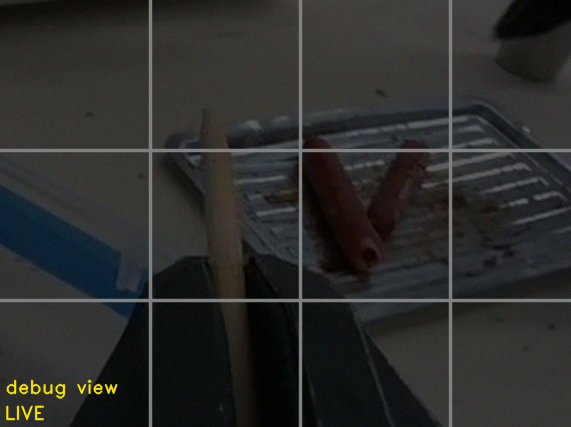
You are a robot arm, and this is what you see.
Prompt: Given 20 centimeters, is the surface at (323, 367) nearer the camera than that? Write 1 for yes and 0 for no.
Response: 1

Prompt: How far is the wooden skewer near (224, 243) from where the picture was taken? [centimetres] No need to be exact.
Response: 10 centimeters

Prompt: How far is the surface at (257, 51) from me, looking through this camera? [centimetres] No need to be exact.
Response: 50 centimeters

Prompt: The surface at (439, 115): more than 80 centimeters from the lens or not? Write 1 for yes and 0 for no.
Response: 0

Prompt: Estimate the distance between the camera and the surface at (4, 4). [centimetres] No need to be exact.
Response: 45 centimeters

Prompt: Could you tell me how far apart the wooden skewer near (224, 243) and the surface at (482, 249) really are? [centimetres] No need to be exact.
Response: 28 centimeters

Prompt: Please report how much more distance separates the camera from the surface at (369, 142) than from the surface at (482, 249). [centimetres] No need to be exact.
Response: 6 centimeters

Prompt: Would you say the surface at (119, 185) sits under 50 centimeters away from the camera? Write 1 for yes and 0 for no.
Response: 1

